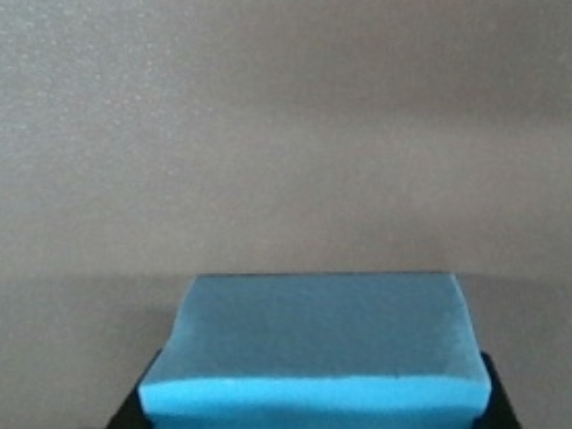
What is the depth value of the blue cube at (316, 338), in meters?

0.149m from the camera.

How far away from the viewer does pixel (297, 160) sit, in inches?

Approximately 7.2in.

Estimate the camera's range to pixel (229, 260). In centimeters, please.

18.8cm.

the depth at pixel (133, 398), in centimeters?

14.5cm, roughly.

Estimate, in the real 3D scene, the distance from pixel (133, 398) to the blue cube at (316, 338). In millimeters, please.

Looks like 33mm.

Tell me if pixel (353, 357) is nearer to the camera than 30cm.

Yep.

